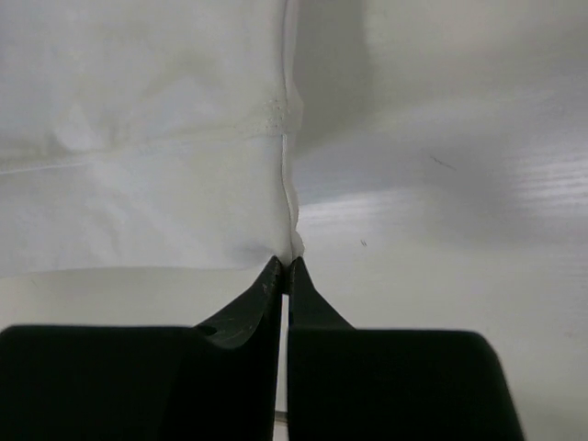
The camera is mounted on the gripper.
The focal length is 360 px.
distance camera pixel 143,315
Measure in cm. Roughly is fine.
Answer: 35 cm
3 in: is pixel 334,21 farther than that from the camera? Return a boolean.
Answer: true
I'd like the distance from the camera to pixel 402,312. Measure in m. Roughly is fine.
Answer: 0.26 m
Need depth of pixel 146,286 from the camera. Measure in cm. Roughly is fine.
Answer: 33 cm
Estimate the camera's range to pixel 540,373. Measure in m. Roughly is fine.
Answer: 0.25 m
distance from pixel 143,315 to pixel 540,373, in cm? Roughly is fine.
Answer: 34 cm
